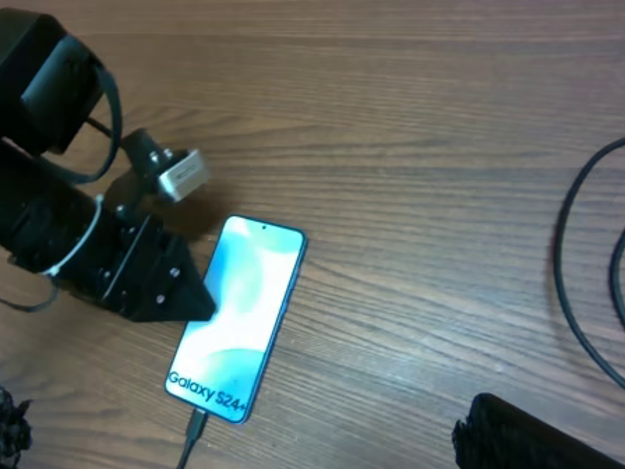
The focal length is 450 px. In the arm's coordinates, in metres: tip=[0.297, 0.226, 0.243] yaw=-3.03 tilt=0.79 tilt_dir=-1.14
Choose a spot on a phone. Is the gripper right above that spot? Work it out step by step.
Phone: pixel (226, 344)
Spot straight below the gripper: (356, 401)
Gap right in the image ~ -0.098 m
Gap up in the image ~ 0.042 m
Image right, in the arm's axes = (cos(yaw), sin(yaw)) = (cos(-3.03), sin(-3.03)) = (-0.994, -0.111)
Image up, in the arm's axes = (-sin(yaw), cos(yaw)) = (0.111, -0.994)
Move = gap right * image right + gap up * image up = -0.098 * (-0.994, -0.111) + 0.042 * (0.111, -0.994) = (0.102, -0.031) m
Goal = tip + move = (0.297, 0.226) + (0.102, -0.031) = (0.399, 0.195) m
Distance to move = sqrt(0.102**2 + (-0.031)**2) = 0.107 m
Lined up (within 0.02 m)? 0.107 >= 0.02, so no
